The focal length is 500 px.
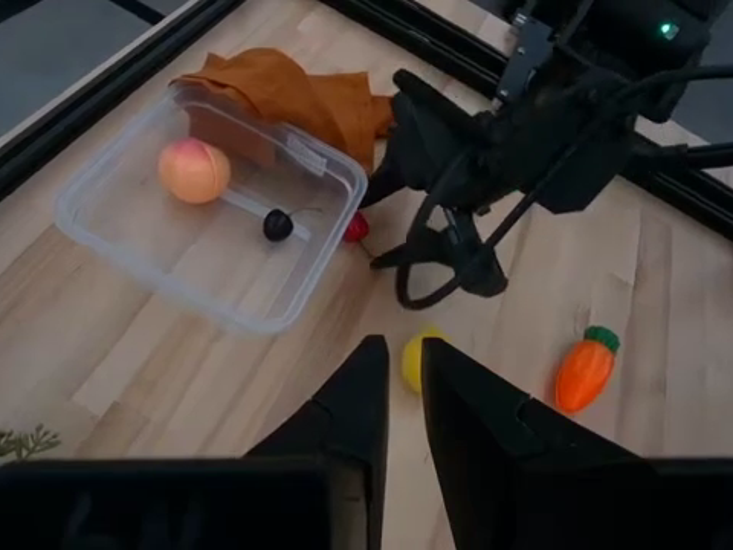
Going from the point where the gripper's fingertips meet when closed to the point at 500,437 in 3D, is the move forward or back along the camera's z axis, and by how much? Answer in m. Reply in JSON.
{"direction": "back", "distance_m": 0.045}

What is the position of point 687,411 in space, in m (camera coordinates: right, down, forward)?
(0.303, 0.129, 0.464)

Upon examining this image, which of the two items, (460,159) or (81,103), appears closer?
(460,159)

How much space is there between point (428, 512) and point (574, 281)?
280 millimetres

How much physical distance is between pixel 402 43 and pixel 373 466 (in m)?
0.624

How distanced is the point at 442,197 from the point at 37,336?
0.928 feet

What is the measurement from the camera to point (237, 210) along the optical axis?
1.358 feet

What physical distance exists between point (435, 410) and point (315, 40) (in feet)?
1.826

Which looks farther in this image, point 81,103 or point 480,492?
point 81,103

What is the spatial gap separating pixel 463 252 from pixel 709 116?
2.935m

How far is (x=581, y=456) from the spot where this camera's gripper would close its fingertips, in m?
0.053

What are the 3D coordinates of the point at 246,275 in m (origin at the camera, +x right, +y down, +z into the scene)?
(-0.094, 0.001, 0.388)

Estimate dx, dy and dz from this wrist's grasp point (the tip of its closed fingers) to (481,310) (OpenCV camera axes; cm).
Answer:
(9.4, 1.2, 33.6)

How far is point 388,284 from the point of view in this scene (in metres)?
0.427

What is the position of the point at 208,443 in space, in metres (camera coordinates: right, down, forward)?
(-0.103, 0.110, 0.319)

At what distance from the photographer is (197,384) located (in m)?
0.336

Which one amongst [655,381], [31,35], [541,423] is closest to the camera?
[541,423]

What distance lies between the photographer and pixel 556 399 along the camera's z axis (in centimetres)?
41.5

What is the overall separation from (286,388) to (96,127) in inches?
10.73

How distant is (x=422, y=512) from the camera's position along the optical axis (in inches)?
13.42

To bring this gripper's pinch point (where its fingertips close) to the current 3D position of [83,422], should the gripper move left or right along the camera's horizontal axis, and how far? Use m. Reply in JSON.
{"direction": "left", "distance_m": 0.185}

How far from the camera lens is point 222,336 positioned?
358 millimetres

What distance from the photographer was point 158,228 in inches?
15.06

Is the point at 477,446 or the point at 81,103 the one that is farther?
the point at 81,103

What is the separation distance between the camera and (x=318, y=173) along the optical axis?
40.3 cm

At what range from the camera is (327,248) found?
0.348 metres

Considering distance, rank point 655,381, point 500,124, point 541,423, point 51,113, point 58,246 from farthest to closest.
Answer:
point 655,381
point 51,113
point 58,246
point 500,124
point 541,423
